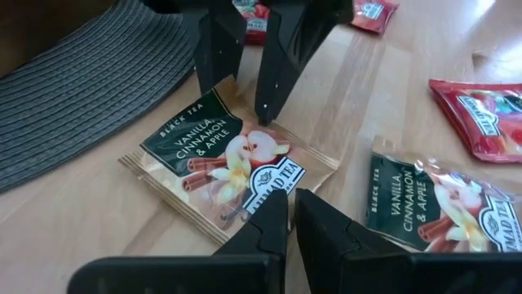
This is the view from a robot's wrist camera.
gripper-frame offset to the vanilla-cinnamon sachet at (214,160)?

Left by 3.1cm, up by 1.1cm and forward by 1.1cm.

